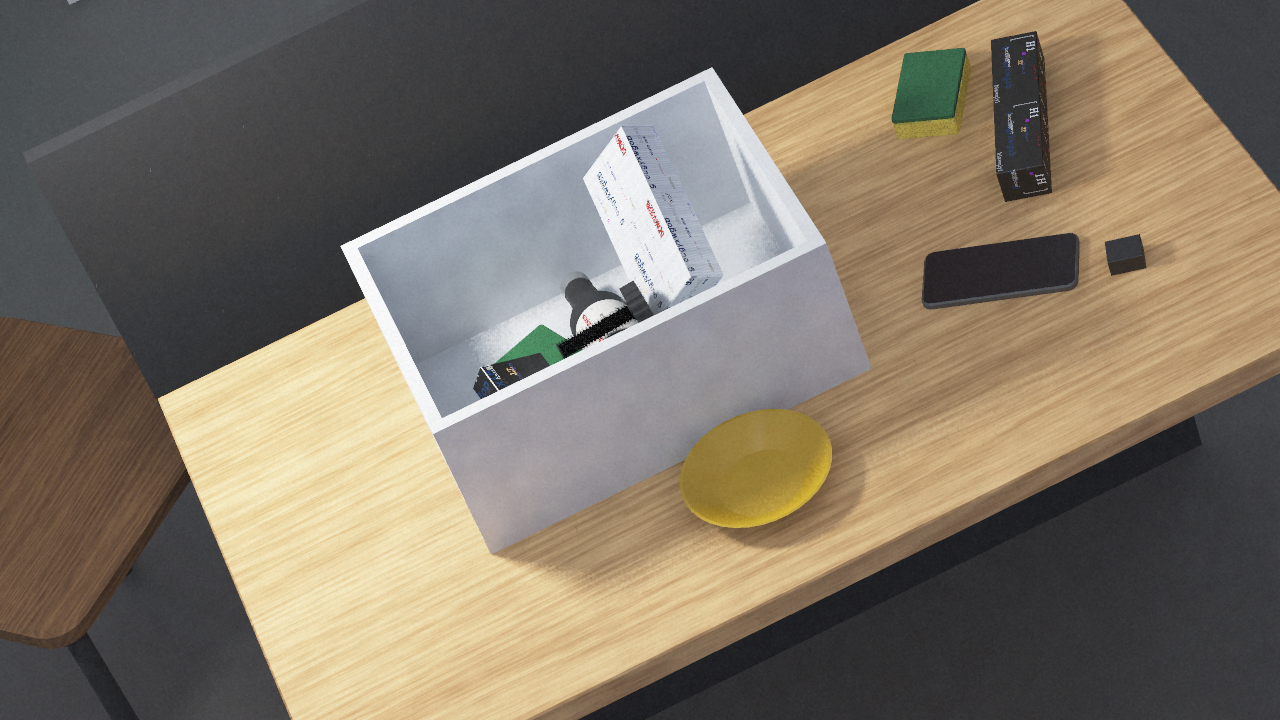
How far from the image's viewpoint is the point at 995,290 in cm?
375.7

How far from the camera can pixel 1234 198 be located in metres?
3.761

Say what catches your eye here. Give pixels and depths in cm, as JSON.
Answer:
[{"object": "bolt", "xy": [609, 323], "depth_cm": 370.9}, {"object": "block", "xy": [1125, 254], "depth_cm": 372.5}]

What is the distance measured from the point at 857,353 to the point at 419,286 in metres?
0.449

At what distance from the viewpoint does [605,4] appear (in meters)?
4.064

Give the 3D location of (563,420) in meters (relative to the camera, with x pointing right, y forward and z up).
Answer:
(-0.070, 3.650, -0.056)

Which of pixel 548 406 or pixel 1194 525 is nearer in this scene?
pixel 548 406

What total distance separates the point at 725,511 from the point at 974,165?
47.8 cm

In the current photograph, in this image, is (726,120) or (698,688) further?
(698,688)

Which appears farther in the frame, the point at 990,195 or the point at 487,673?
the point at 990,195

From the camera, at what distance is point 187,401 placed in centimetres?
399.5

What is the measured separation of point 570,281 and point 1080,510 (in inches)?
42.45

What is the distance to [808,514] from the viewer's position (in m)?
3.638

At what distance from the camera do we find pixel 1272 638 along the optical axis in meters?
4.529

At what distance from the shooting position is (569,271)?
3926 millimetres

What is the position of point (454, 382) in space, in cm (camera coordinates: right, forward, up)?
(-18.2, 389.5, -2.2)

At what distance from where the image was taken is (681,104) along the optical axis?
12.621 feet

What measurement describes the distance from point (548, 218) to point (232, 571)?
461 mm
